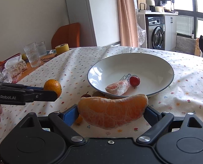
The depth at the peeled pomelo segment located at (113, 112) is 11.9 cm.
From where the picture was taken, the pink-fleshed segment located at (118, 87) is about 20.0 cm away.
Between the washing machine located at (157, 35) and the wide white bowl located at (161, 63), the one lying at greater depth is the washing machine.
From the lens, the small red fruit located at (134, 81) is about 24.5 cm away.
Out of pixel (172, 39) and the flowered tablecloth located at (192, 84), closest to the camera is the flowered tablecloth located at (192, 84).
By my estimate, pixel (37, 97) is 15.3 cm from the camera.
The distance between the camera and pixel (174, 95) comes out to 20.7 cm.
